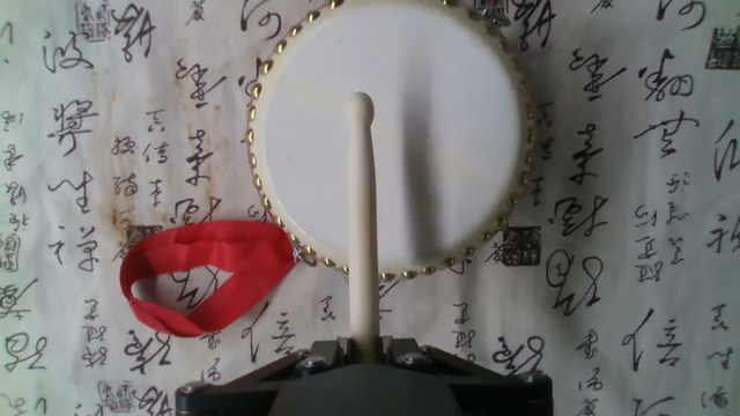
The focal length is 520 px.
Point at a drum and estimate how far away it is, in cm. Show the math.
Pixel: (414, 52)
Opposite edges: (246, 140), (534, 140)
Size in pixels = 534 - 246 = 288 px
True size ≈ 16.3 cm
Distance = focal length · true size / size in pixels = 520 · 16.3 / 288 = 29.4 cm
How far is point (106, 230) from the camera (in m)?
0.427
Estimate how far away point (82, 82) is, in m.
0.413
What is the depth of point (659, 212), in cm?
39.3
